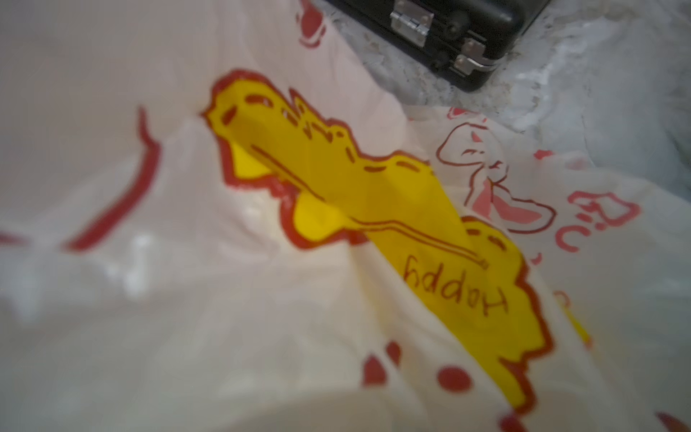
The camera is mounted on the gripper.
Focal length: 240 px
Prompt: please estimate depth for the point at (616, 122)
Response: 7.4 inches.

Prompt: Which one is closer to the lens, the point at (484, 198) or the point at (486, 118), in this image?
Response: The point at (484, 198).

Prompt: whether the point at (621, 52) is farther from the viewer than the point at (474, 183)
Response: Yes.

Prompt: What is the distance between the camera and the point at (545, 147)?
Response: 7.3 inches.

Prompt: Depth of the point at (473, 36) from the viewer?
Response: 6.4 inches.

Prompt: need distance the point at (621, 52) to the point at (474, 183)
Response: 7.1 inches.

